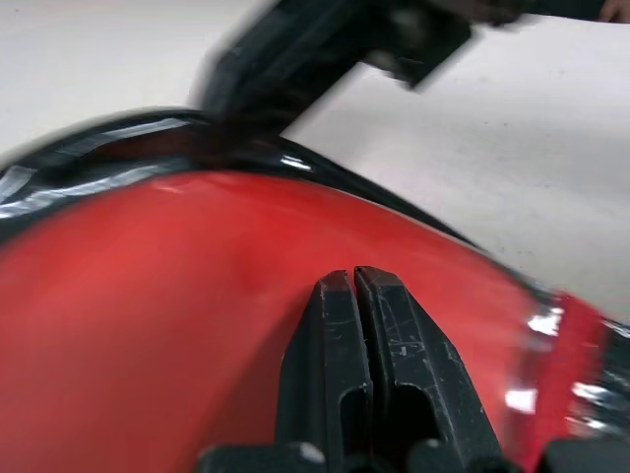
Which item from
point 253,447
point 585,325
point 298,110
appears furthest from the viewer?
point 298,110

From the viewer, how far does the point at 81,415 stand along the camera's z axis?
0.089 m

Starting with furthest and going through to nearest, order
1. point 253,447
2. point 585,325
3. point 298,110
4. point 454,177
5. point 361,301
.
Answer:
point 454,177 → point 298,110 → point 585,325 → point 361,301 → point 253,447

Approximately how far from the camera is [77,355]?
0.096m

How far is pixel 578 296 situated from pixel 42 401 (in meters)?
0.176

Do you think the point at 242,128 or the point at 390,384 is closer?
the point at 390,384

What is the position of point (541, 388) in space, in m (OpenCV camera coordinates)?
(0.059, 0.038, 0.100)

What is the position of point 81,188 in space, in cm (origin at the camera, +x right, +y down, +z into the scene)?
(-7.6, -1.7, 12.6)

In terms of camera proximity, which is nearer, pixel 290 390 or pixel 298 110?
pixel 290 390

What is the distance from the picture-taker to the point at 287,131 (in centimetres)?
15.4

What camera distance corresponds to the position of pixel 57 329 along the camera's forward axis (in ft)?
0.325

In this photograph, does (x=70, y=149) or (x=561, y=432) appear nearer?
(x=561, y=432)

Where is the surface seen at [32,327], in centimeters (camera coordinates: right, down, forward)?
(-7.2, 2.2, 9.9)

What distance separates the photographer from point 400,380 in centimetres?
6.1

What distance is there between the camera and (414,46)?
13.3 cm

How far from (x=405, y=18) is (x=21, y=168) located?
131mm

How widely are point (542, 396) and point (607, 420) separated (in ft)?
0.051

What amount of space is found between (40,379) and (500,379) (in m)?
0.114

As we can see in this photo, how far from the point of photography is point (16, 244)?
0.110 metres

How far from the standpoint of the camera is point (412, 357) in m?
0.066

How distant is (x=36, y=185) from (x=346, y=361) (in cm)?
11.5

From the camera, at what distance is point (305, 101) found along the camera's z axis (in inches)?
5.75

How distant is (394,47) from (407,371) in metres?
0.114
